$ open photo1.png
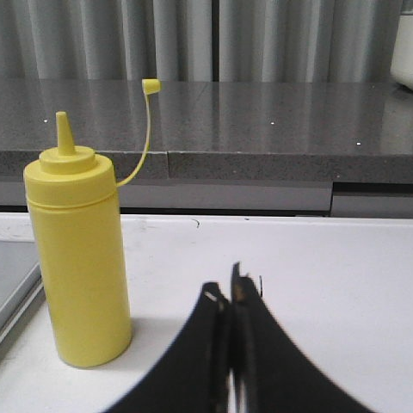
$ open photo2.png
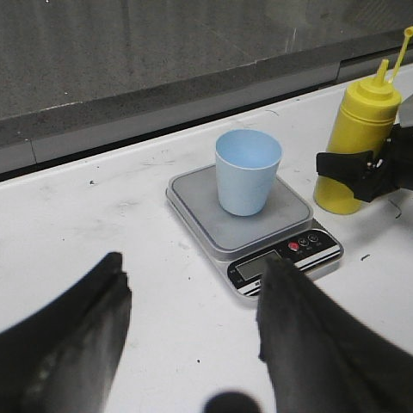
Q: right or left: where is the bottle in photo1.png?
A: left
